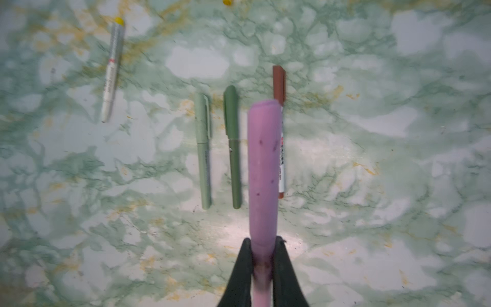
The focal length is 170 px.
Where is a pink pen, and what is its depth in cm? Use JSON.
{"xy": [265, 112], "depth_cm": 5.7}
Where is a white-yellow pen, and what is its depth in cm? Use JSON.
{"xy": [118, 27], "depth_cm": 22.1}
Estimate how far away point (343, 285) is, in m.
0.20
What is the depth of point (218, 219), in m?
0.22
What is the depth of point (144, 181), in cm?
23.9
